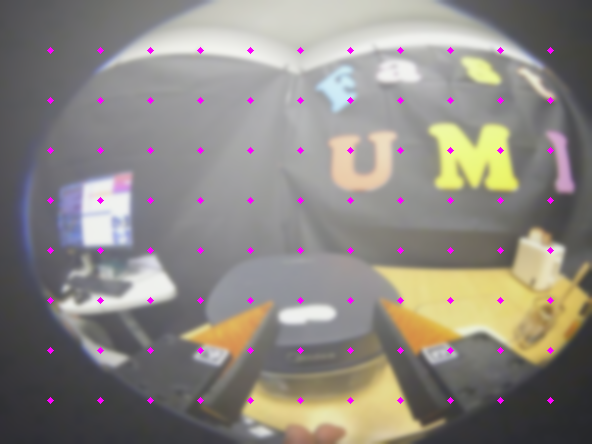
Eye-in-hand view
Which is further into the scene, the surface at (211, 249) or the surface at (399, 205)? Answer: the surface at (211, 249)
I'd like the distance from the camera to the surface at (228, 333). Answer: 9.5 centimeters
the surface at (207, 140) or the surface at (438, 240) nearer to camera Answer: the surface at (438, 240)
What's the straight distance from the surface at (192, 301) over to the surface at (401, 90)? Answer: 145.6 centimeters
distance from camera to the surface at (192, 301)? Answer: 80.0 centimeters
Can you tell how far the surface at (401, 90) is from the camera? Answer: 56.0 centimeters
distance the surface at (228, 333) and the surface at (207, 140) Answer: 93.1 centimeters
